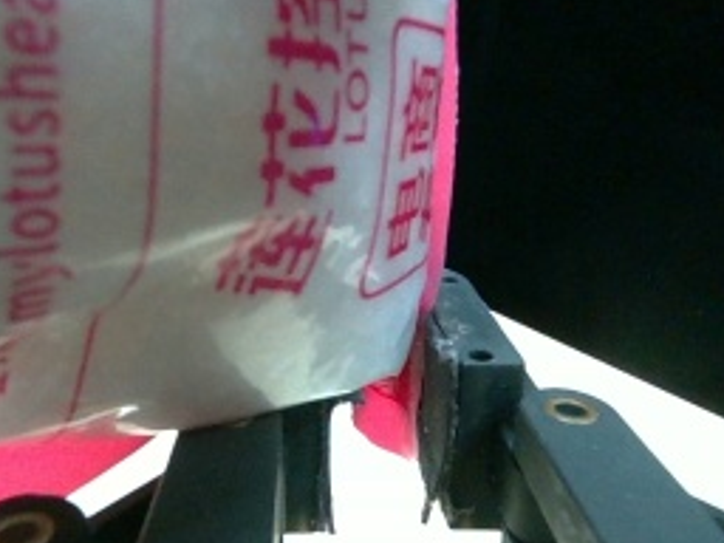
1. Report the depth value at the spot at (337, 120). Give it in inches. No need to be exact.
2
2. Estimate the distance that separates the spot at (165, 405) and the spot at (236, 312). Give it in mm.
14
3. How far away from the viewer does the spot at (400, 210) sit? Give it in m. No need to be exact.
0.07
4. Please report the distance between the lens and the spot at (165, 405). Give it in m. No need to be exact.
0.06
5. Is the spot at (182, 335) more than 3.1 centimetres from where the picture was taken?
Yes.
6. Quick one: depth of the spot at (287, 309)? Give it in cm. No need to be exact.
7
